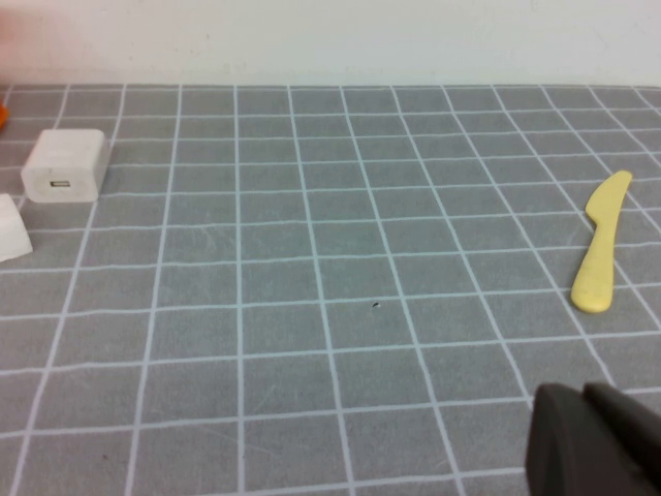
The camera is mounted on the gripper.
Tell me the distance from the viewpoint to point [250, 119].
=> 55.1 centimetres.
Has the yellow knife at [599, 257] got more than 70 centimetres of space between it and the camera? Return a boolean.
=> false
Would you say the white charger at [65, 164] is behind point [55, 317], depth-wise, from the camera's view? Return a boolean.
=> true
